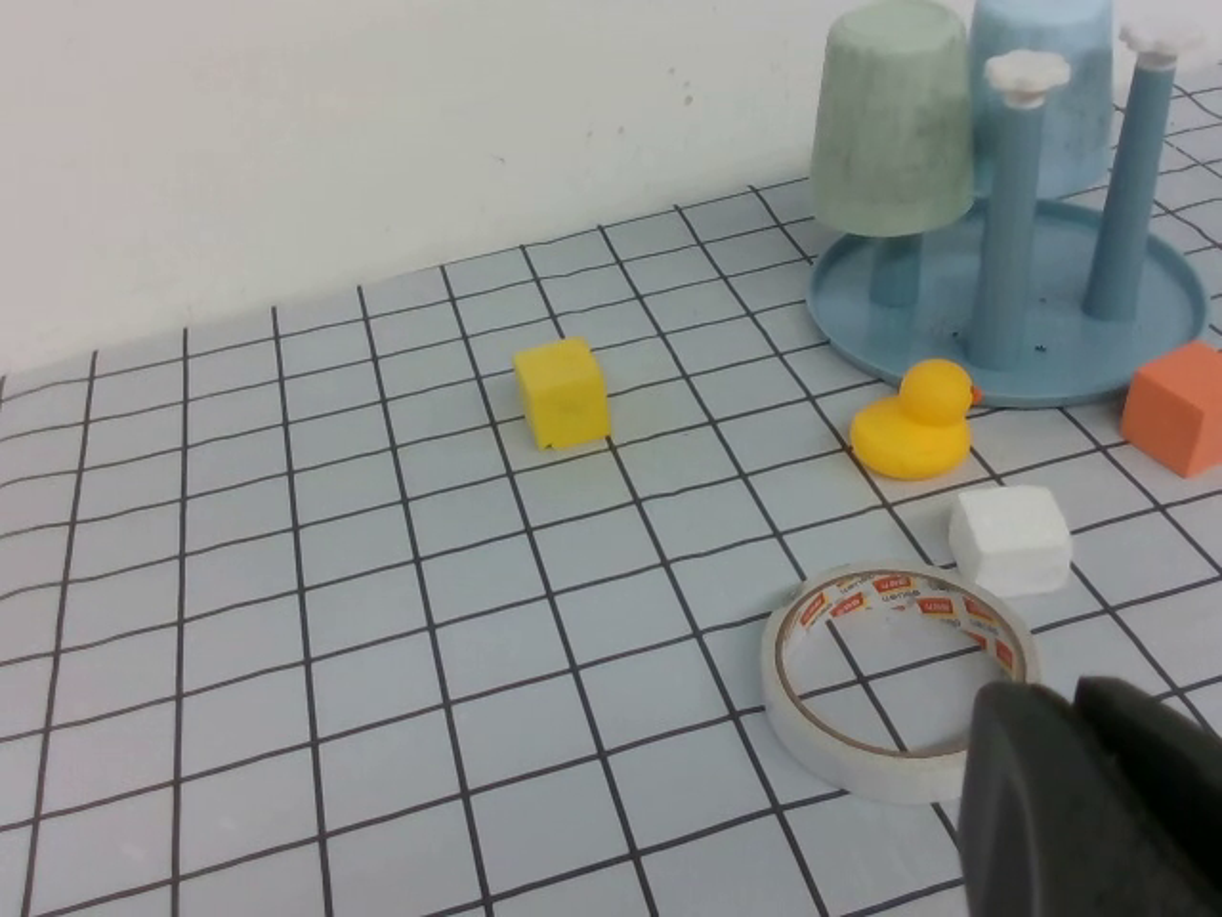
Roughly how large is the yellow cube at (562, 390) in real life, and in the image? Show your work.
Actual span: about 4.8 cm
Opposite edges: (551, 344), (576, 444)
Apparent span = sqrt((576 - 551)^2 + (444 - 344)^2) = 103 px
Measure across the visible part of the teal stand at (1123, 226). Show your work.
Actual span: about 12.1 cm
Opposite edges: (1108, 320), (1150, 69)
Apparent span = sqrt((1150 - 1108)^2 + (320 - 69)^2) = 254 px
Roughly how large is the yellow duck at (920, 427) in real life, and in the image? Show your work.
Actual span: about 5.3 cm
Opposite edges: (873, 468), (972, 384)
Apparent span = sqrt((972 - 873)^2 + (468 - 384)^2) = 130 px
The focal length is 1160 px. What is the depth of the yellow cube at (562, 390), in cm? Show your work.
Depth = focal length * actual span / apparent span = 1160 * 4.8 / 103 = 54.1 cm
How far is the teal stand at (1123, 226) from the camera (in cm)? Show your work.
Depth = focal length * actual span / apparent span = 1160 * 12.1 / 254 = 55.3 cm
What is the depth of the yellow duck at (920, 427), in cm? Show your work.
Depth = focal length * actual span / apparent span = 1160 * 5.3 / 130 = 47.3 cm
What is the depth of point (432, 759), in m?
0.408
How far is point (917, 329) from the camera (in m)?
0.583
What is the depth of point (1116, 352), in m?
0.555
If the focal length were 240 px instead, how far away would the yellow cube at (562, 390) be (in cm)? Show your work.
Depth = focal length * actual span / apparent span = 240 * 4.8 / 103 = 11.2 cm
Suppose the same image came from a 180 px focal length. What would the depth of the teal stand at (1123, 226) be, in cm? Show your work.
Depth = focal length * actual span / apparent span = 180 * 12.1 / 254 = 8.6 cm
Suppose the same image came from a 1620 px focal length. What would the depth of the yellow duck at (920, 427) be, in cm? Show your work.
Depth = focal length * actual span / apparent span = 1620 * 5.3 / 130 = 66.0 cm
